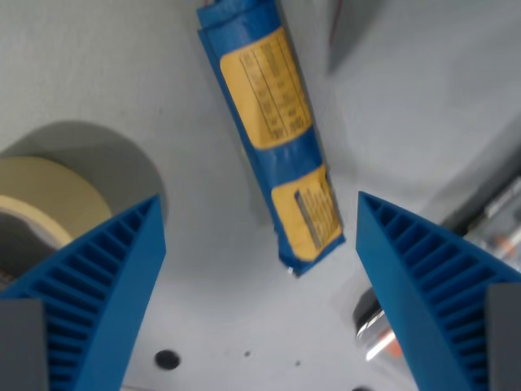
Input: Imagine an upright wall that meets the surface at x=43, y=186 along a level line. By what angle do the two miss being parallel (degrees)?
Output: about 1°
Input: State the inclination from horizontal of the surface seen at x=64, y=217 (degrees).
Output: about 89°
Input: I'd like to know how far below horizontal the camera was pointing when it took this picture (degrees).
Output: about 66°
